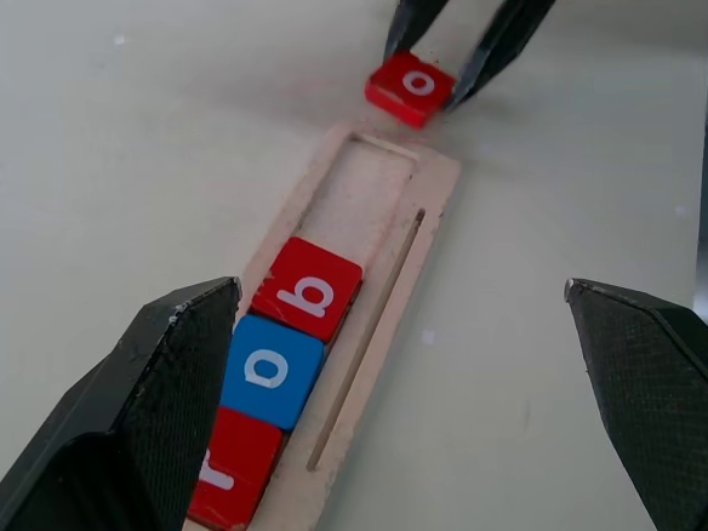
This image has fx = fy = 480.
[INFO] the spot at pixel <392, 201> depth value (meters): 0.196
[INFO] the spot at pixel <318, 428> depth estimate (meters): 0.153
[INFO] the spot at pixel <107, 64> or the spot at pixel <349, 400> farther away: spot at pixel <107, 64>
[INFO] range the spot at pixel <349, 400> to the spot at pixel <473, 405> (meters): 0.042
[INFO] the spot at pixel <473, 405> z distance from camera (meters): 0.162
[INFO] the spot at pixel <474, 390> camera depth (meters): 0.164
